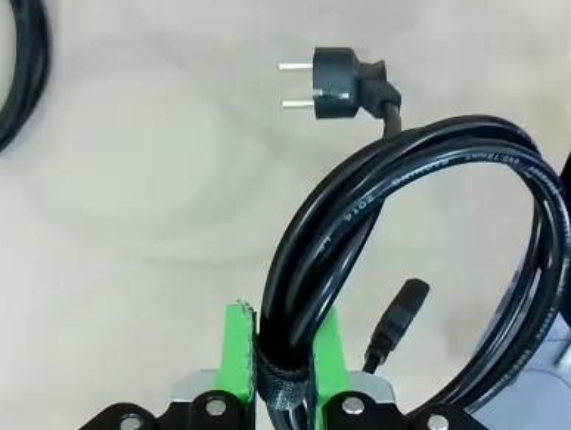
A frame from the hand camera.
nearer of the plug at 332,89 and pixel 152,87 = plug at 332,89
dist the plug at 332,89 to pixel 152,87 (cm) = 10
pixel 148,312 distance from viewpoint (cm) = 36
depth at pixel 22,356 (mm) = 374
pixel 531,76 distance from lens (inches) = 12
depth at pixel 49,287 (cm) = 34
